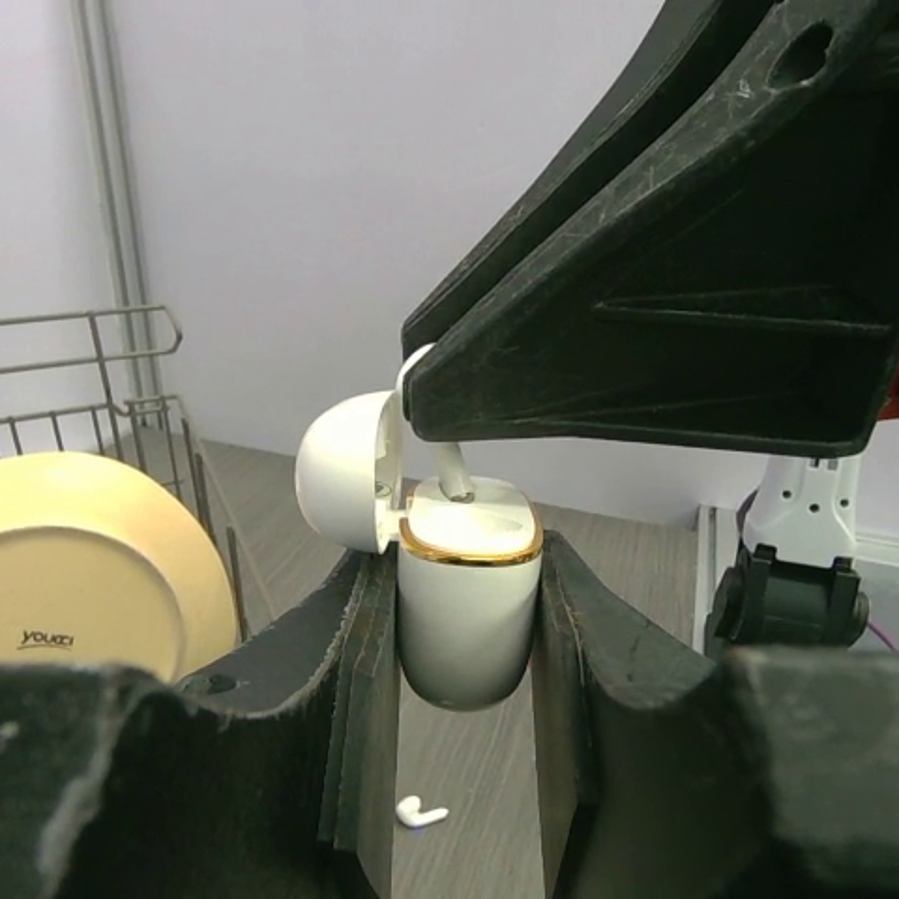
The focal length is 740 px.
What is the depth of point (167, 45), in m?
0.780
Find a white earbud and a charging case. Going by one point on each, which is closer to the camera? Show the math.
White earbud: pixel (412, 815), depth ≈ 45.0 cm
Charging case: pixel (467, 553), depth ≈ 10.4 cm
Depths: 10.4 < 45.0
Answer: charging case
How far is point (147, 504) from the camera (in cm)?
40.3
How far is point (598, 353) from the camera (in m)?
0.125
